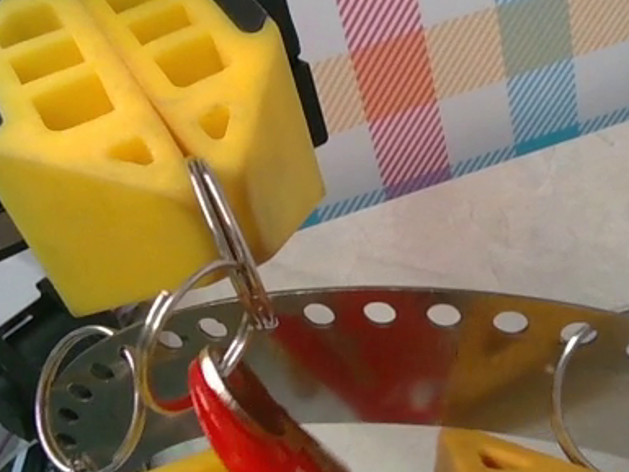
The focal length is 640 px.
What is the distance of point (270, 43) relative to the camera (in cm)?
10.2

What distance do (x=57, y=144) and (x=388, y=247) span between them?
573mm

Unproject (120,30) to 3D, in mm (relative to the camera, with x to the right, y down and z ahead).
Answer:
(-32, -34, 106)

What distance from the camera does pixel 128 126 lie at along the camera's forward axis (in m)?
0.091

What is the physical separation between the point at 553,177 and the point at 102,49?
64.5 cm

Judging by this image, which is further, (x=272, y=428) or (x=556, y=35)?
(x=556, y=35)

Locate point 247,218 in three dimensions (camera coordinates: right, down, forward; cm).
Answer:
(-0.9, -0.2, 8.9)

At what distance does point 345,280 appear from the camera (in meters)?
0.623

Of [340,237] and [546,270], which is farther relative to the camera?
[340,237]

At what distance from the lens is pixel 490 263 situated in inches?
22.89

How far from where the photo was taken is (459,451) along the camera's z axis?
0.081 meters

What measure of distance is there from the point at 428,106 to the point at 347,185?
135 mm

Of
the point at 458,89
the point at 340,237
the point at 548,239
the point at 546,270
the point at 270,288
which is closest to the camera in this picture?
the point at 546,270

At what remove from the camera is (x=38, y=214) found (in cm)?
9.3

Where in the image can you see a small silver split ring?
[221, 216]

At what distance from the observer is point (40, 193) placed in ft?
0.298

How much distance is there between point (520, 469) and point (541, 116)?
0.773 m

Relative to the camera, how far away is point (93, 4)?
0.111m
